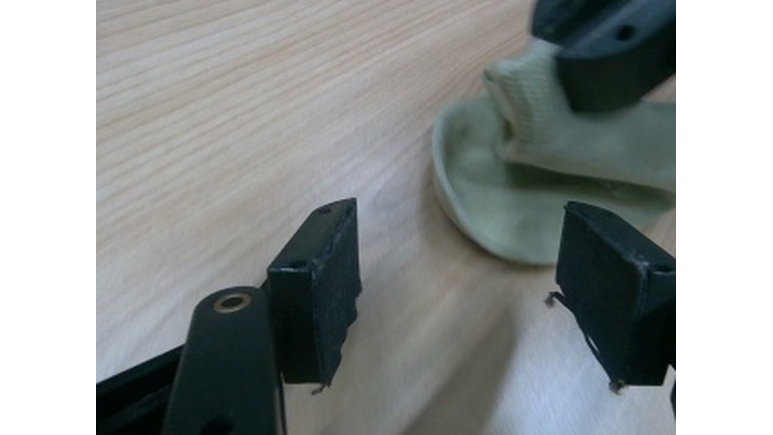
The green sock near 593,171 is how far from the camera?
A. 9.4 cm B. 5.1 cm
A

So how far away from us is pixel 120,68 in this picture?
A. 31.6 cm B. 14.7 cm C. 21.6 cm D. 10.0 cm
B

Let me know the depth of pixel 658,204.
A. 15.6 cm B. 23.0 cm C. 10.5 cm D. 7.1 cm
C

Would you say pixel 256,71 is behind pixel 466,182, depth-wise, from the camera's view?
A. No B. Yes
B

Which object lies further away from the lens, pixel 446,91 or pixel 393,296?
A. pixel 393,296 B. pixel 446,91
B

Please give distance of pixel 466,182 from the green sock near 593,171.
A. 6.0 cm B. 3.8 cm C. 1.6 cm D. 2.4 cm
B

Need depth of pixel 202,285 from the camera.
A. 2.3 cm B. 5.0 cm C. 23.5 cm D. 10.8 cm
D

